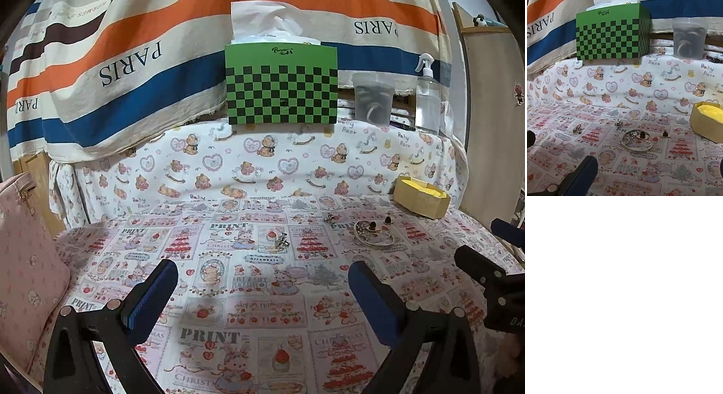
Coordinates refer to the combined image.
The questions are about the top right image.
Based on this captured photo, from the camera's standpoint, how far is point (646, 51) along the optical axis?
0.390 meters

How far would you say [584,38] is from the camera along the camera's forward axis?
34.3cm

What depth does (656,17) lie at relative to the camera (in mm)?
377

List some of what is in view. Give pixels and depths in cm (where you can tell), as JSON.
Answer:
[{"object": "clear tub", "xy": [689, 38]}, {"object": "green checkered tissue box", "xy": [613, 32], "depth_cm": 31.4}, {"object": "silver bangle", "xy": [636, 142]}, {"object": "dark ring", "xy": [665, 134]}]

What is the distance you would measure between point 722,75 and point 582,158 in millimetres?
332

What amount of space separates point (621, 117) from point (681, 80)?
17.1 cm

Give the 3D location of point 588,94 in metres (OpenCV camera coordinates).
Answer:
(-0.111, -0.011, 0.424)

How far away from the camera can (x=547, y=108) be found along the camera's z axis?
17.38 inches

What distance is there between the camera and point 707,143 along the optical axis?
221 mm

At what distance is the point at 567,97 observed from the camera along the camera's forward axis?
0.467 meters

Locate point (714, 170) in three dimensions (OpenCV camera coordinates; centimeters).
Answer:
(12.5, 10.5, 15.9)

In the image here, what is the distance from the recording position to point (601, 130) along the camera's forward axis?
0.300 meters

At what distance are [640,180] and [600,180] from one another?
0.182 feet

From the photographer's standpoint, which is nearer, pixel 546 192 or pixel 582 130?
pixel 546 192

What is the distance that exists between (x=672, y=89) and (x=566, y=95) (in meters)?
0.337

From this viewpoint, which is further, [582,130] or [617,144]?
[582,130]

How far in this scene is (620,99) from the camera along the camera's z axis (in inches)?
15.61

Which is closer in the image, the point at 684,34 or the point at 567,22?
the point at 684,34
